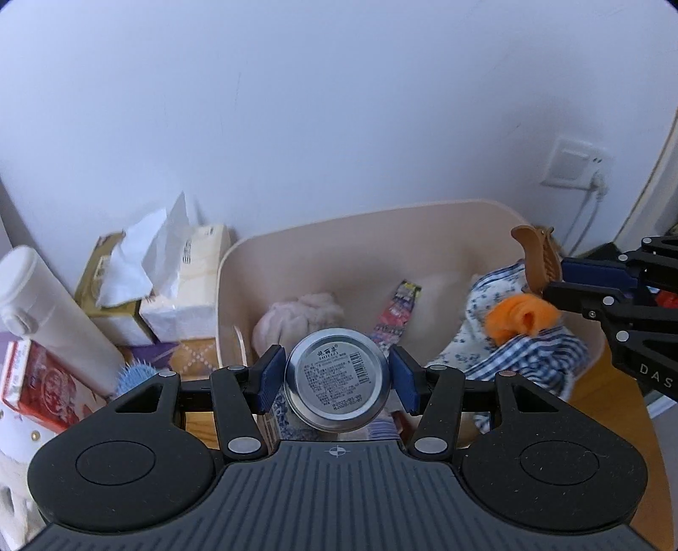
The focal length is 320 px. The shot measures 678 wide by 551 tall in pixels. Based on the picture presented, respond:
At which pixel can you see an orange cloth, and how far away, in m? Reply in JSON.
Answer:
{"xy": [518, 317], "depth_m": 0.169}

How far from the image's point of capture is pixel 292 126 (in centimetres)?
30.4

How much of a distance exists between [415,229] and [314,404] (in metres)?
0.234

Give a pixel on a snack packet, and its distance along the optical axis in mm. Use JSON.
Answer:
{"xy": [397, 308], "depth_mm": 323}

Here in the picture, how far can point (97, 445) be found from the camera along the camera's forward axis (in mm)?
50

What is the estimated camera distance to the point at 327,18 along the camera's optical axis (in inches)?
8.74

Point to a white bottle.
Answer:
(46,313)

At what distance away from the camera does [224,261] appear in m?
0.243

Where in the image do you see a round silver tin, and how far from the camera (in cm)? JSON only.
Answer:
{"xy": [337, 379], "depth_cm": 12.5}

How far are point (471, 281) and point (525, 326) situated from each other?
0.220 meters

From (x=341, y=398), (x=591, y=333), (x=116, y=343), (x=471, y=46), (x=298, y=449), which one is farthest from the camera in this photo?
(x=116, y=343)

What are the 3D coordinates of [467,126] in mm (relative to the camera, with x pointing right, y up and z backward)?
(157, 186, -327)

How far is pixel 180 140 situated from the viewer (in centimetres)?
28.5

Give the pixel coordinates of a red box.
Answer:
(46, 386)

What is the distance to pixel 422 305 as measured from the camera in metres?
0.363

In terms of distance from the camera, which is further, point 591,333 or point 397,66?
point 397,66

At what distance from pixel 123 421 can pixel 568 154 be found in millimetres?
548

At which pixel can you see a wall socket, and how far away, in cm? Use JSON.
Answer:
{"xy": [571, 162], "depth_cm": 36.8}

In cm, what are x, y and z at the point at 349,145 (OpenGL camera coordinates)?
(1.3, 15.1, -33.2)

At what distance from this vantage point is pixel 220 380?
91 millimetres

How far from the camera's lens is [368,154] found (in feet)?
1.126

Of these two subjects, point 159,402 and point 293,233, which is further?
point 293,233

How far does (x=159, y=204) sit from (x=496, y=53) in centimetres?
43.6
